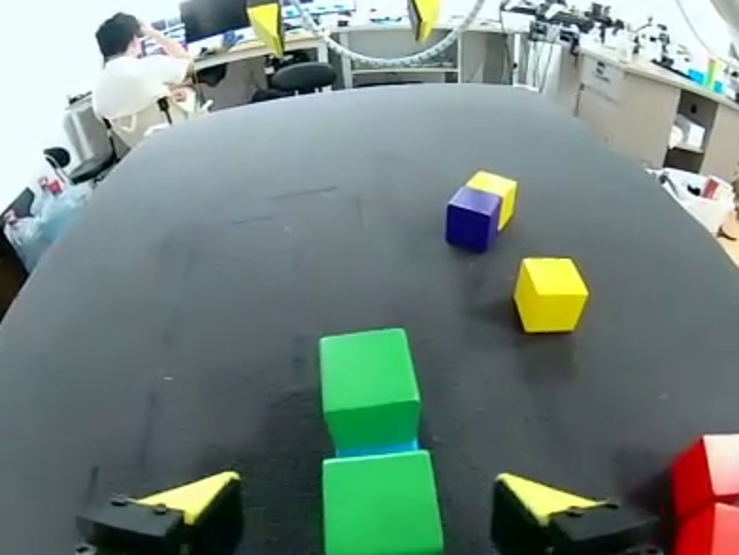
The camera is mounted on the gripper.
Which horizontal direction in the frame leads the yellow cube seen at 549,287 to the green cube seen at 377,499? left
To get to the green cube seen at 377,499, which way along the depth axis does the yellow cube seen at 549,287 move, closer to the camera or farther from it? closer
To reach the green cube seen at 377,499, which vertical direction in the picture must the yellow cube seen at 549,287 travel? down
In the robot's view, is the purple cube seen at 474,210 wider than 2.2 cm? yes
To reach the purple cube seen at 474,210, which is stationary, would the green cube seen at 377,499 move closer to the camera or farther from the camera? farther
Regarding the picture, is the purple cube seen at 474,210 down or up from the green cube seen at 377,499? up
